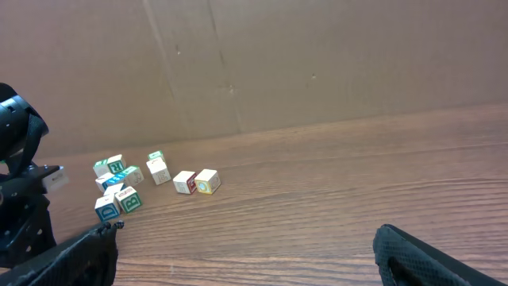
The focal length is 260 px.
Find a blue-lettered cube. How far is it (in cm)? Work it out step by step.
Position in the image: (106, 203)
Endpoints: (102, 196), (110, 218)
Size in pixels = sqrt((110 - 102)**2 + (218 - 196)**2) = 23 px
Real size ~ 4.0 cm
Distance = focal length * real size / size in pixels = 260 * 4.0 / 23 = 45.2 cm
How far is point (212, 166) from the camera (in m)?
0.53
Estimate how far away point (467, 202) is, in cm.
31.5
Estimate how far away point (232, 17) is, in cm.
53.4
